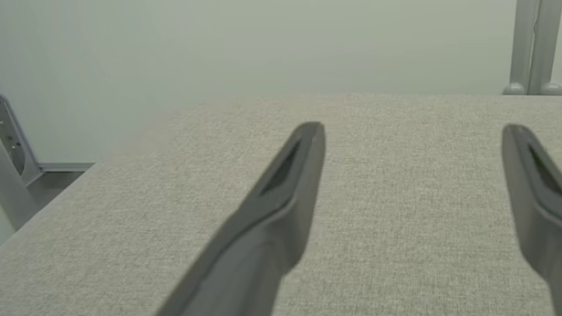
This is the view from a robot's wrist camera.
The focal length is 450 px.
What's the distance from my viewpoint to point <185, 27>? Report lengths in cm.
It's roughly 82.0 centimeters from the lens.
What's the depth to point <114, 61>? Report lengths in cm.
About 89.5 centimeters from the camera.
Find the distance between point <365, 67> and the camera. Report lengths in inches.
I'd say 30.3 inches.
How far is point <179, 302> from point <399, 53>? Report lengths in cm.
Roughly 72.9 centimeters in a straight line.
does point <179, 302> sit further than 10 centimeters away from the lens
no
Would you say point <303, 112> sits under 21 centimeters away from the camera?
no
